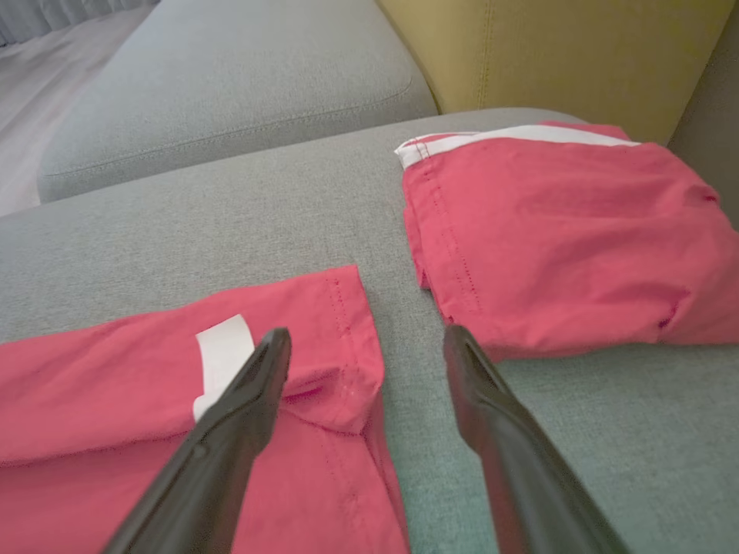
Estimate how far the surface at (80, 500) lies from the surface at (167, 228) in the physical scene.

It's about 183 millimetres.

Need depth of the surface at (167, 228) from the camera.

Its depth is about 272 millimetres.

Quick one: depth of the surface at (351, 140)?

It's about 345 millimetres away.

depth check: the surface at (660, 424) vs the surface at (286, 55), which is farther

The surface at (286, 55), I'd say.

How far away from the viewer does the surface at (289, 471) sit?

Maybe 143 millimetres.

